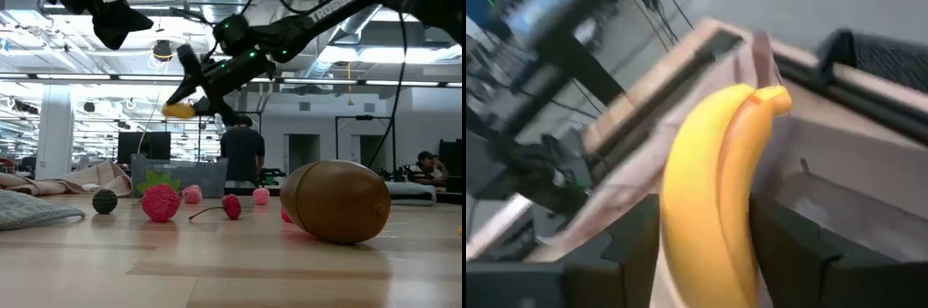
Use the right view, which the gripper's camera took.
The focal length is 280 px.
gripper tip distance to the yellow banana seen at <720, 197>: 1.7cm.
